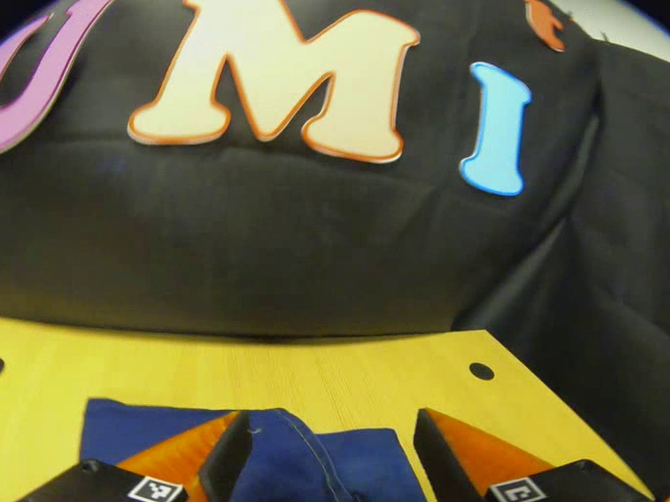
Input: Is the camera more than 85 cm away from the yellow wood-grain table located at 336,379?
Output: no
